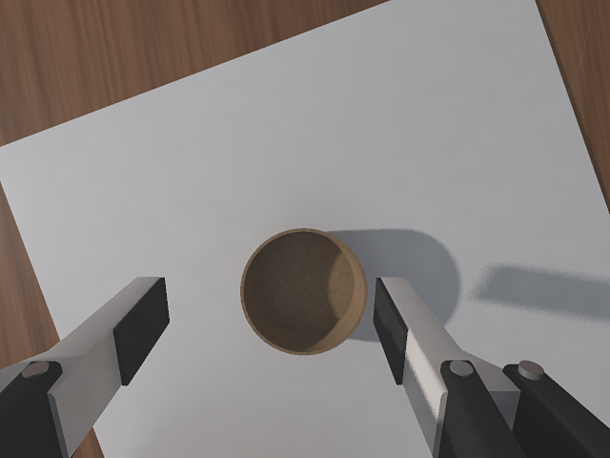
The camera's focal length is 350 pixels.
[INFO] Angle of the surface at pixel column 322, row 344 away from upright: 6°
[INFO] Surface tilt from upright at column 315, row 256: 90°
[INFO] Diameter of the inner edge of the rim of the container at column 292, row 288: 6.0cm
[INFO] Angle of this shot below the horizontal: 89°
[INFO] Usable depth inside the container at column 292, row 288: 2.1cm
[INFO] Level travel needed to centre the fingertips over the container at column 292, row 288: 1.3cm
